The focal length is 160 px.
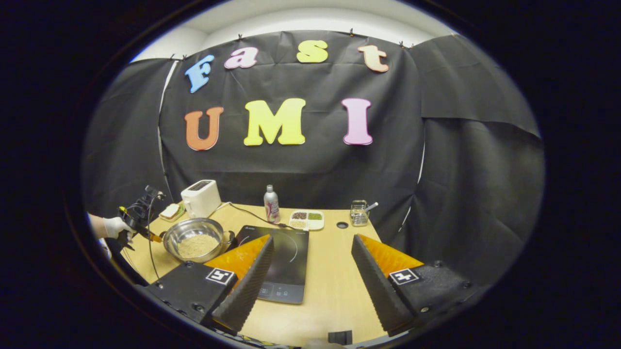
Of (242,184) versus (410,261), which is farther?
(242,184)

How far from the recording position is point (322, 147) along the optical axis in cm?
81.8

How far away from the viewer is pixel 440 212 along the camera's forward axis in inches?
23.37

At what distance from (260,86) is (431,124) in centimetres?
104.0

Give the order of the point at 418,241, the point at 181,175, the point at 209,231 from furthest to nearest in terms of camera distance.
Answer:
the point at 181,175, the point at 418,241, the point at 209,231

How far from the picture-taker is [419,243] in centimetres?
70.5

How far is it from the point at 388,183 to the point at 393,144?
0.26 meters

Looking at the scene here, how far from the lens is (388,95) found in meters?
0.72

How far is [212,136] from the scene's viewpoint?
802mm

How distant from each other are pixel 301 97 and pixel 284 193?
0.64 metres

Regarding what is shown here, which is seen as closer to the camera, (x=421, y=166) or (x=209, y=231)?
(x=209, y=231)

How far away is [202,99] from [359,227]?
1.30m

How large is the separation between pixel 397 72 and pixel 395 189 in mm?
873

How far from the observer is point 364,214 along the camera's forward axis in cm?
62.9

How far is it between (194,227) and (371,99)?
44.71 inches

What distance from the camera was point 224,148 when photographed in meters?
0.82

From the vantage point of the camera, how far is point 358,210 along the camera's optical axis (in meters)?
0.66

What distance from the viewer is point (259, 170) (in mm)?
856

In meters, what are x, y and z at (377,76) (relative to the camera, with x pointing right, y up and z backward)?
(0.407, 0.720, -0.712)

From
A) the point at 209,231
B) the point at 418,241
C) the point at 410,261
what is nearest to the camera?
the point at 410,261

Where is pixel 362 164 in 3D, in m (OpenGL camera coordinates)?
(0.274, 0.083, -0.823)

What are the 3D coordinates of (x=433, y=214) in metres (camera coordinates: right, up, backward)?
(0.668, -0.227, -0.640)
